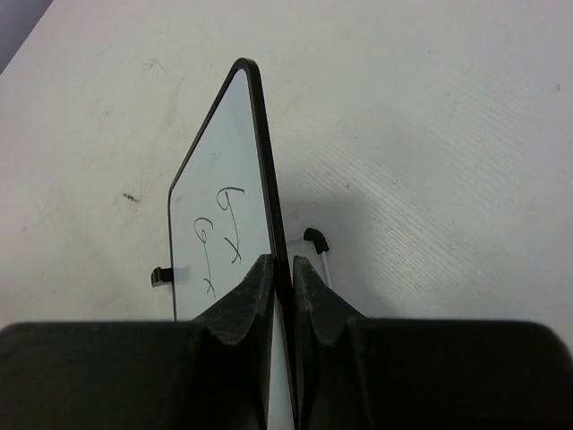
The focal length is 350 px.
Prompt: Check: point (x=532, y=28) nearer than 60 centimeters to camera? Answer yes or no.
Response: yes

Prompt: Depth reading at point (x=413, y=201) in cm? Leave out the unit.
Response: 27.3

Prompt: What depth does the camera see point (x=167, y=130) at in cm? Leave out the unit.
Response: 39.6

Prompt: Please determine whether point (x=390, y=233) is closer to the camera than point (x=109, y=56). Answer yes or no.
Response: yes

